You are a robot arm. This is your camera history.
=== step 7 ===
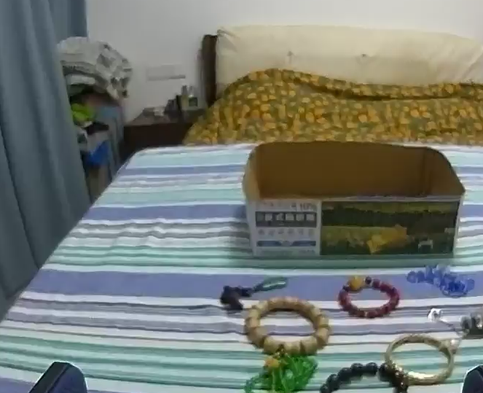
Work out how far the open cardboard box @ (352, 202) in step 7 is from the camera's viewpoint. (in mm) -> Approximately 536 millimetres.
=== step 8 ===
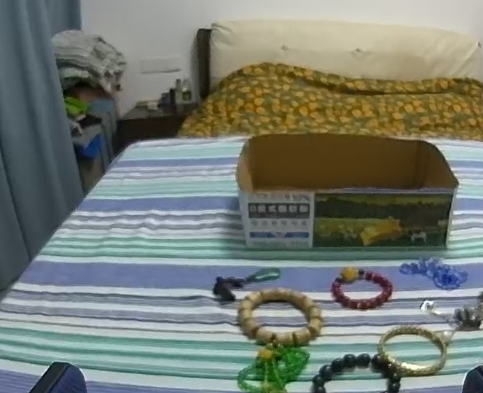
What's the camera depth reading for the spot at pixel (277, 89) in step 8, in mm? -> Approximately 2375 millimetres.
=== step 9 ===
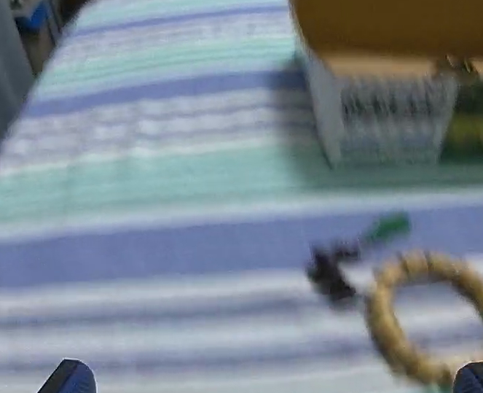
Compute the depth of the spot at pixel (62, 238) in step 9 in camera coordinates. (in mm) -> Approximately 297 millimetres.
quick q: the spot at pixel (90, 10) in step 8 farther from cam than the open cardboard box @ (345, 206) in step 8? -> Yes.
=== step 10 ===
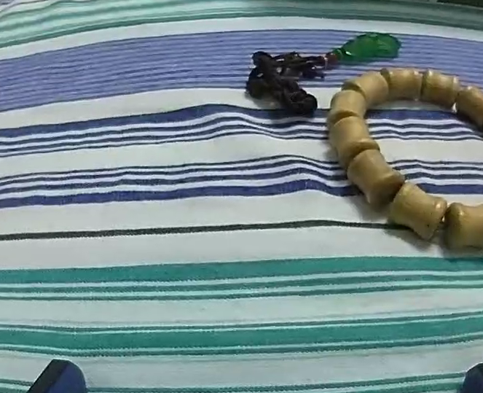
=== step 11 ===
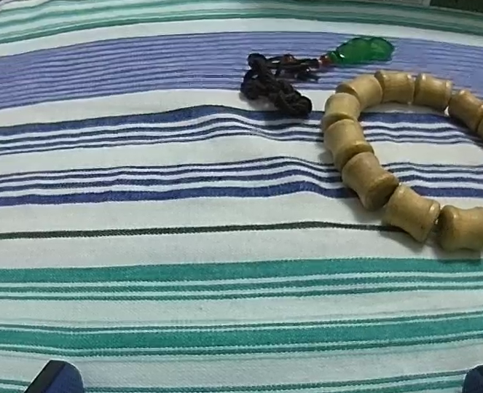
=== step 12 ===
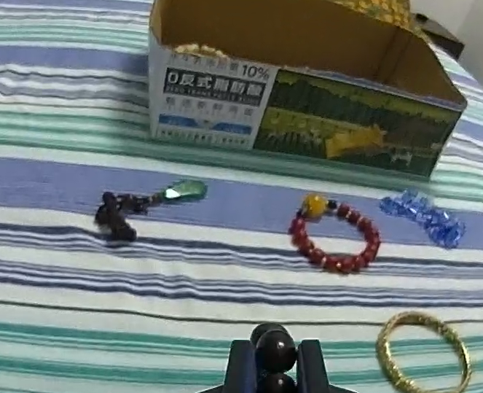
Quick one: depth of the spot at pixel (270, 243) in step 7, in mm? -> Approximately 571 millimetres.
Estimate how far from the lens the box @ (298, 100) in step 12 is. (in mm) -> Approximately 349 millimetres.
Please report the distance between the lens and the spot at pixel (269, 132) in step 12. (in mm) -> Approximately 369 millimetres.
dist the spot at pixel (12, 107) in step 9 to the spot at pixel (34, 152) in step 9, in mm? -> Approximately 1572 millimetres.
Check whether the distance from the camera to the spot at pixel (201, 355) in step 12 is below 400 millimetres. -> Yes.
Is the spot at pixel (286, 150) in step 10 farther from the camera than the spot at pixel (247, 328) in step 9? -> No.
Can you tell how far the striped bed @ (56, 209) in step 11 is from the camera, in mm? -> Approximately 147 millimetres.
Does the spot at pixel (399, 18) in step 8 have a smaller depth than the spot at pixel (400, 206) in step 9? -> No.
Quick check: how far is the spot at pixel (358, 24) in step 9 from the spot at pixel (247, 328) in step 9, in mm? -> Approximately 345 millimetres.
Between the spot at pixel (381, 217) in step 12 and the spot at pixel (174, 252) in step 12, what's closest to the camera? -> The spot at pixel (174, 252) in step 12.
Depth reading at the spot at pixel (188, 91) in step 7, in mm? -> Approximately 2810 millimetres.
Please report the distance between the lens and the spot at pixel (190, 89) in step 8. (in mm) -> Approximately 2795 millimetres.
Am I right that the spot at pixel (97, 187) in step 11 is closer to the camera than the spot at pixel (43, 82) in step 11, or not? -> Yes.
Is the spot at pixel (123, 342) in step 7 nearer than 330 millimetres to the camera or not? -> No.
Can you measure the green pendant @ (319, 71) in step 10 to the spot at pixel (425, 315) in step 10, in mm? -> Approximately 120 millimetres.
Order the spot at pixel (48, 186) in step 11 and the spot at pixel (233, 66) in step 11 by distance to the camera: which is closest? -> The spot at pixel (48, 186) in step 11.
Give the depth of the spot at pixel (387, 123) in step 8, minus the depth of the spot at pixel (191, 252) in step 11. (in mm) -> 2071 millimetres.
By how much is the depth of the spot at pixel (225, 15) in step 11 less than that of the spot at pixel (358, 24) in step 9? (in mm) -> 205 millimetres.
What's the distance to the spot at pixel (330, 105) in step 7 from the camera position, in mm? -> Approximately 2358 millimetres.
